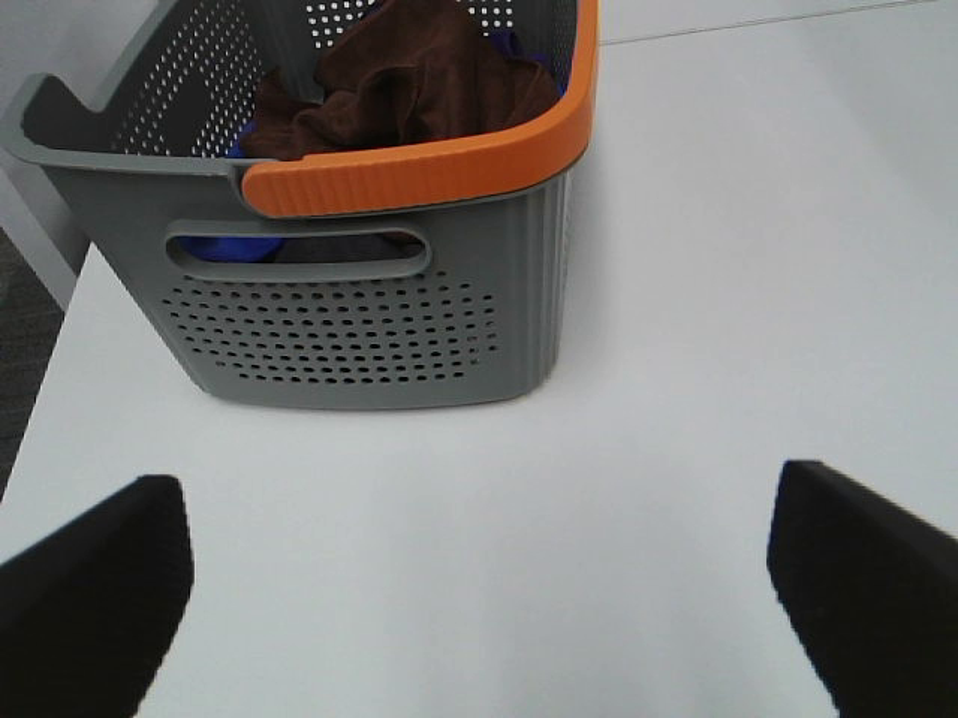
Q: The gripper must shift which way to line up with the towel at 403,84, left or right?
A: Left.
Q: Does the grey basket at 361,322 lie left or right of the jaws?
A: Left.
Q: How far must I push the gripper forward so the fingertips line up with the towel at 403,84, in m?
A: 0.431 m.
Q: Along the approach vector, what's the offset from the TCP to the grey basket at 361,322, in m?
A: 0.239 m.
